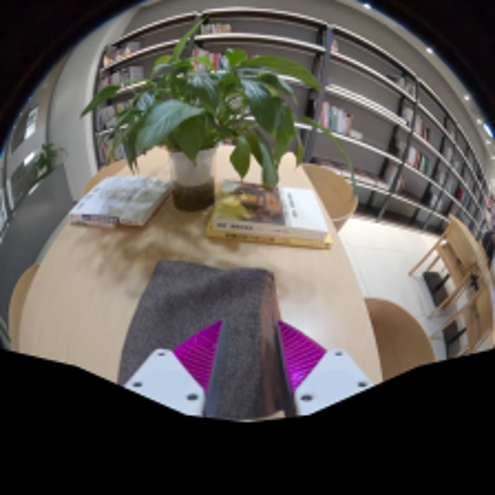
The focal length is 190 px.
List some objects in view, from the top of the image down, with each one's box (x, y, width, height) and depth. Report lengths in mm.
1. wooden chair: [84, 161, 42, 33], 621 mm
2. wooden chair: [303, 164, 55, 66], 709 mm
3. book: [69, 177, 103, 48], 353 mm
4. book: [212, 181, 117, 60], 347 mm
5. book: [206, 217, 125, 33], 338 mm

